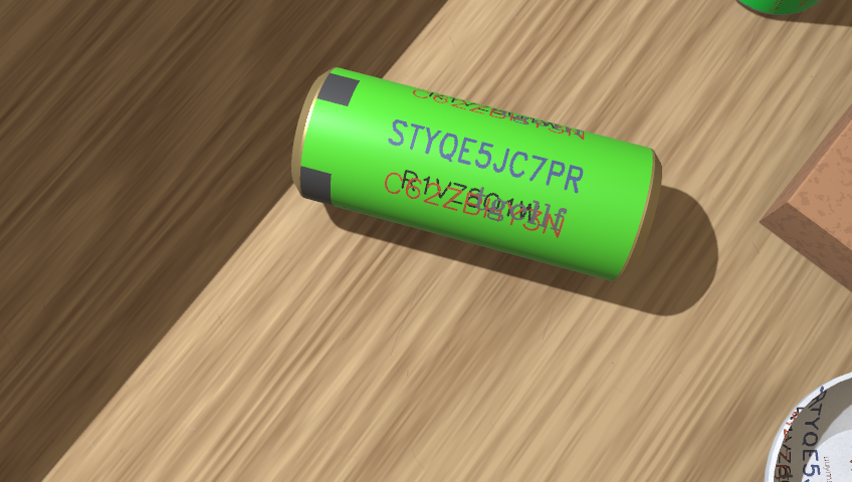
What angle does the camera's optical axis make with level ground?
75°
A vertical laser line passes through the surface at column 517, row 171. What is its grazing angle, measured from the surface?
81°
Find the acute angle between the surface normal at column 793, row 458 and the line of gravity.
32°
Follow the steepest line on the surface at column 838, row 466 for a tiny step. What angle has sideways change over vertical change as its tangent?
90°
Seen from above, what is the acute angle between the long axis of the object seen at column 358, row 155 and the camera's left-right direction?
16°
